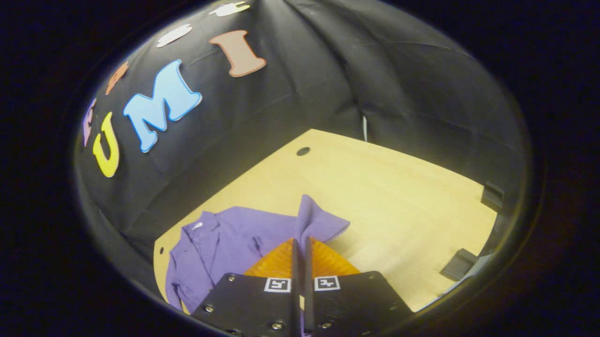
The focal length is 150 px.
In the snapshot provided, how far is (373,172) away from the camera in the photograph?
1.052 ft

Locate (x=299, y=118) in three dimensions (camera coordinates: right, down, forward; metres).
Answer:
(-0.005, -0.262, 0.609)

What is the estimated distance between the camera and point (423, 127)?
16.30 inches

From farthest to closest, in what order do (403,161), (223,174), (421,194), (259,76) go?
(223,174), (259,76), (403,161), (421,194)

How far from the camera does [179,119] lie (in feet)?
1.24

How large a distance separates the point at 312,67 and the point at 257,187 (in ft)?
1.93

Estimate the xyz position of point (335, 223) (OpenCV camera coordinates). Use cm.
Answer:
(4.2, 7.1, 16.9)

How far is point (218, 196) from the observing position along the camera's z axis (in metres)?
0.54

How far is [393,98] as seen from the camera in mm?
436

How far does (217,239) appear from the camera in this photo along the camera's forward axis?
323mm

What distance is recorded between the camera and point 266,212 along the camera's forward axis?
343 millimetres

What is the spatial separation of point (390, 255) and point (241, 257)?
0.28 meters

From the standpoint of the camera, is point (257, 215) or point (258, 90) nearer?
point (257, 215)

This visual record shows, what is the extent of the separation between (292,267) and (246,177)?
1.735 feet

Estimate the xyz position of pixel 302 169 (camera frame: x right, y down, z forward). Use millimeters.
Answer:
(4, -11, 455)

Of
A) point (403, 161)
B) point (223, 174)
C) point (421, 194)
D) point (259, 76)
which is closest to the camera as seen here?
point (421, 194)

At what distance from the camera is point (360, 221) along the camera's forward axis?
0.24 meters

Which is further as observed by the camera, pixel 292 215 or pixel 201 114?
pixel 201 114

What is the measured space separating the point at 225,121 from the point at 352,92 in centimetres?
56.1

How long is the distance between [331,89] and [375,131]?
30.1 cm

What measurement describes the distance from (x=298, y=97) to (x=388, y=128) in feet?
1.36

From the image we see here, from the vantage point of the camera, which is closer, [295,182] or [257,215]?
[257,215]

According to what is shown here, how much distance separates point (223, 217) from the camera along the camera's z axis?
393 mm
